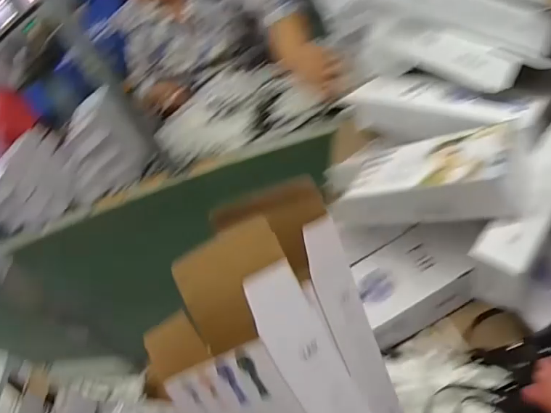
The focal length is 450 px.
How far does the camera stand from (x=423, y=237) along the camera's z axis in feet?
1.79

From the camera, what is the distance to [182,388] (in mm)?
278

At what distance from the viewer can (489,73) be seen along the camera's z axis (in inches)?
17.13

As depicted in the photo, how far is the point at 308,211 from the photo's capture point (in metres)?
0.30

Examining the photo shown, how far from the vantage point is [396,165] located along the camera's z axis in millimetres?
484

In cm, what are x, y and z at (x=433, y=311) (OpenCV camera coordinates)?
(18.5, 12.7, 50.2)

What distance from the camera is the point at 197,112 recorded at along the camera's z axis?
1.13 metres

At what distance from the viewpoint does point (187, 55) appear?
122.9 cm

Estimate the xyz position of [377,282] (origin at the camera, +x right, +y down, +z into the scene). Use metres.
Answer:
(0.123, 0.093, 0.535)

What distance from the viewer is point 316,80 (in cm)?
85.7

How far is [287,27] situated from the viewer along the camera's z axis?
35.06 inches

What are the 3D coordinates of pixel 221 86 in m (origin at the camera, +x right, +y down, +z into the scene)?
(-0.149, -0.296, 1.104)
